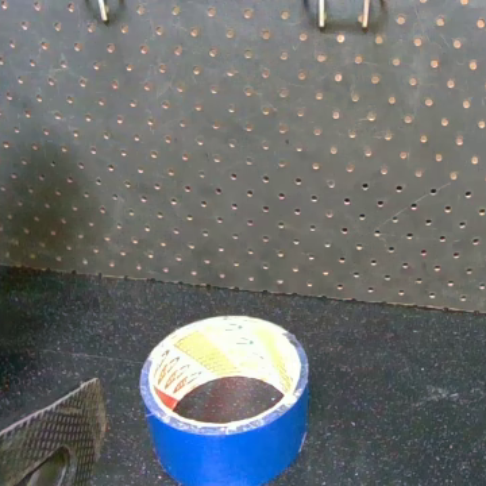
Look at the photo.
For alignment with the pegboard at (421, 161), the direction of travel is right.
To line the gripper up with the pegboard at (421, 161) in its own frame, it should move 7.7 cm to the right and 2.3 cm down.
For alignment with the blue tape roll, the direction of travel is left.
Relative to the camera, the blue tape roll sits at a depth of 20.4 cm.
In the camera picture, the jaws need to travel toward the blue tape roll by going down.
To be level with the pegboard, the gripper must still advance 24.0 cm.
